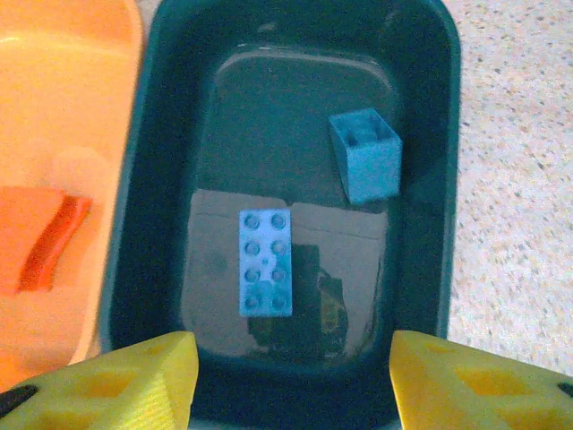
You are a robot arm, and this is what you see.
Operator: From the camera's view, the space between the light blue block @ (365, 154) and the flat light blue brick @ (266, 262) lies on which side of the light blue block @ (365, 154), left or right?
Robot: left
Operator: Which side of the frame, right or left, holds the dark teal tray @ (426, 179)?
Robot: right
Operator: From the viewpoint of someone looking back toward the camera, is the flat light blue brick @ (266, 262) right of the light blue block @ (365, 154)?
Robot: yes
Operator: If an object at the centre and the orange-yellow tray @ (63, 107) were listed from left to right, would the orange-yellow tray @ (63, 107) be listed before or after the centre object?
Robot: before
